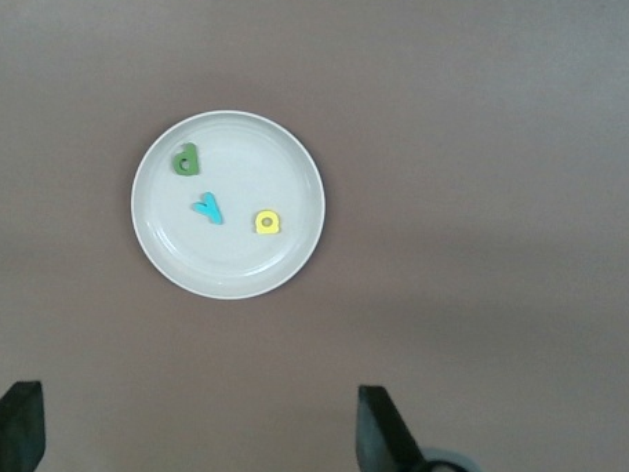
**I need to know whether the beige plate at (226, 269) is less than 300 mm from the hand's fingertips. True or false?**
False

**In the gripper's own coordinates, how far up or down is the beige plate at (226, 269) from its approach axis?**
62 mm down

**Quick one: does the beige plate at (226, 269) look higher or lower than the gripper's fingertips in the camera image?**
Higher

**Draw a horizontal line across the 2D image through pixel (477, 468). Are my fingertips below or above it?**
Above

